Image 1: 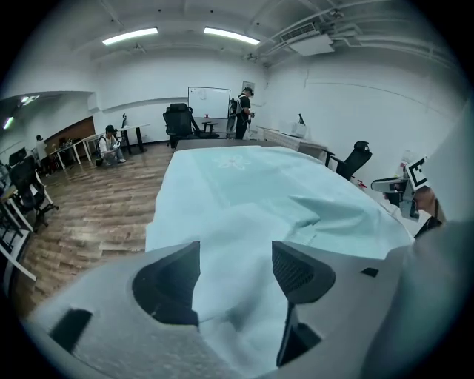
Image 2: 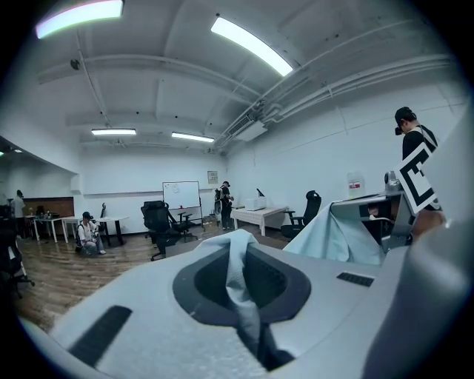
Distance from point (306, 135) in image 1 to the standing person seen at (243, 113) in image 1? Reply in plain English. Estimated: 5.2 ft.
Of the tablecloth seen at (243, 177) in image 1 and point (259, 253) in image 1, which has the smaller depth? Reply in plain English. Point (259, 253) in image 1 is nearer.
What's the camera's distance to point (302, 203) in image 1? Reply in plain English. Its depth is about 0.9 ft.
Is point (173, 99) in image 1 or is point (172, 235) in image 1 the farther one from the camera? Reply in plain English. That's point (173, 99) in image 1.
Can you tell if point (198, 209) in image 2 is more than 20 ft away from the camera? No.
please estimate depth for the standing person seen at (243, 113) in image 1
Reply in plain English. 7.0 ft.
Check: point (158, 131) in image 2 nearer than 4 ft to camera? No.
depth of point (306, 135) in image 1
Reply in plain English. Maybe 7.7 ft.
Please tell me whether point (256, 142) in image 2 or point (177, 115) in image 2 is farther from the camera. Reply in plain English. Point (256, 142) in image 2 is more distant.
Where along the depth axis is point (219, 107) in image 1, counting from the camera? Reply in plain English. 9.5 ft.
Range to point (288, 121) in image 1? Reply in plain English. About 5.8 ft from the camera.
